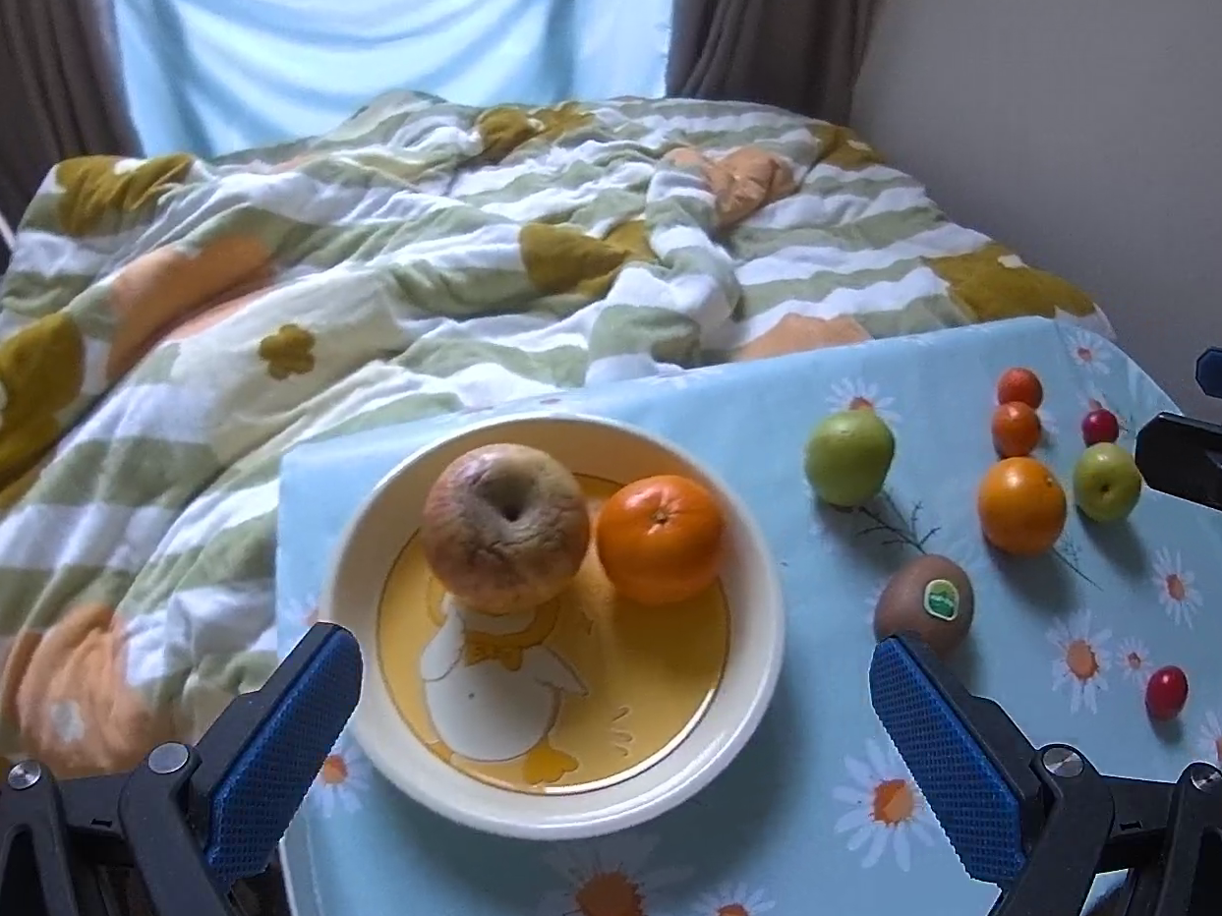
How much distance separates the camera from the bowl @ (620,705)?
0.246 metres

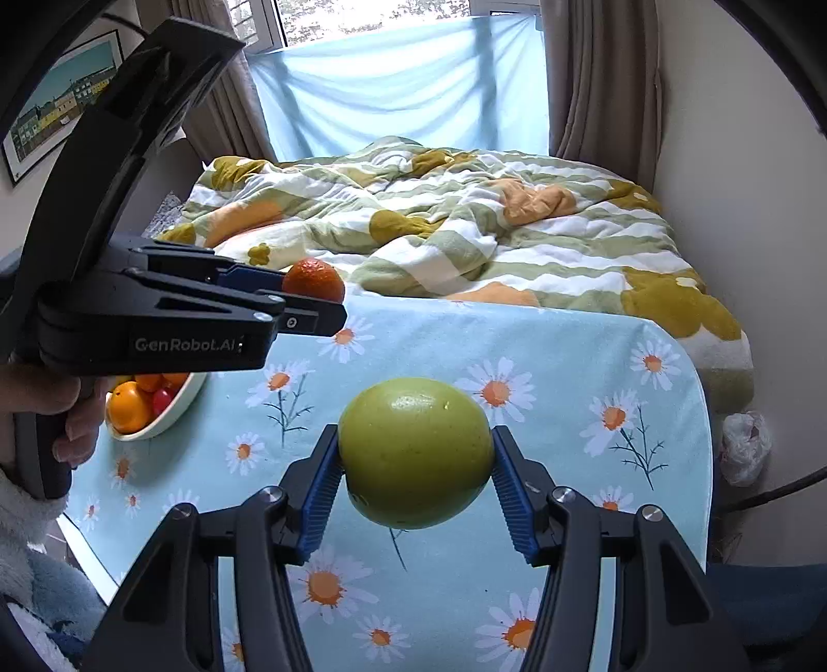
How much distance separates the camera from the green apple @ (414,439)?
0.094 metres

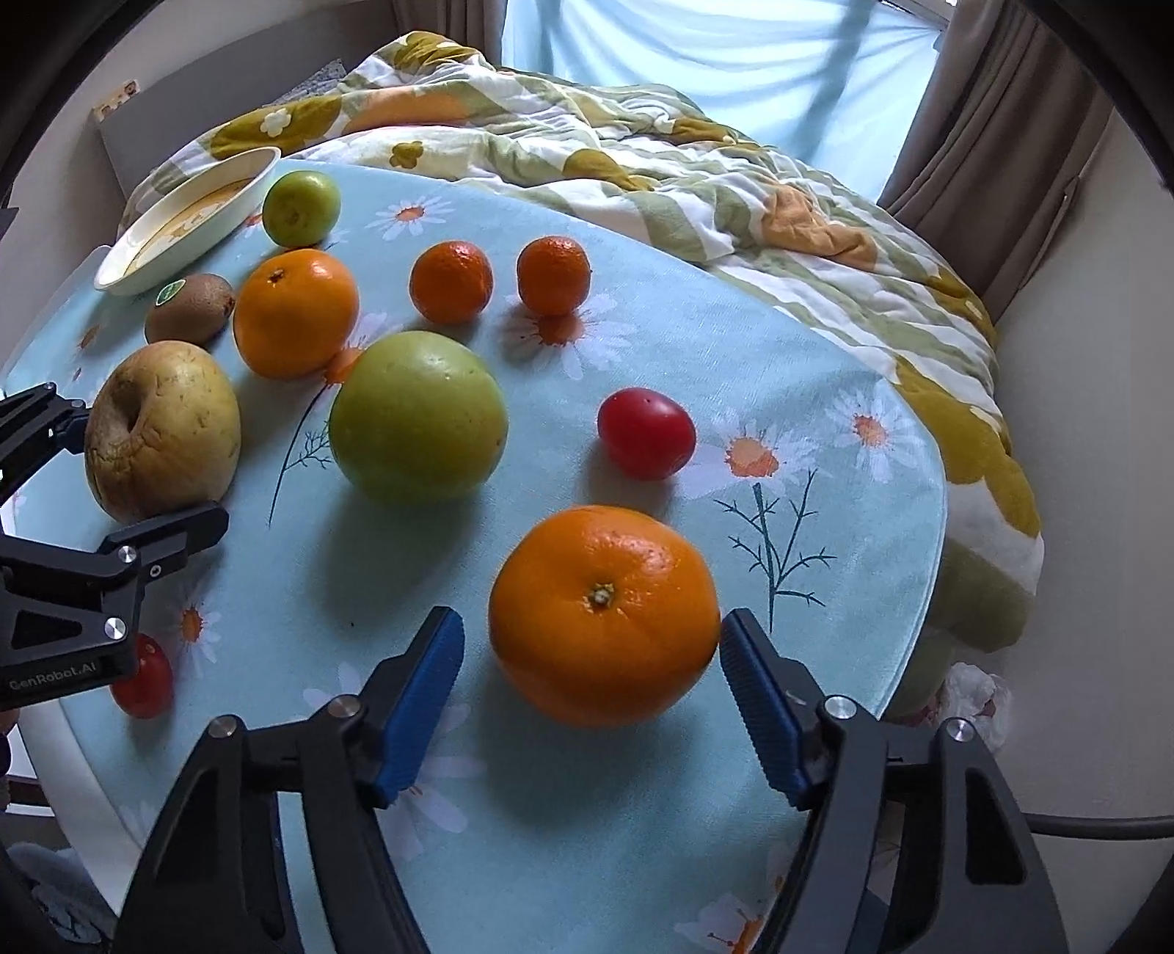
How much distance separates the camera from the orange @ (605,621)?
0.094 metres

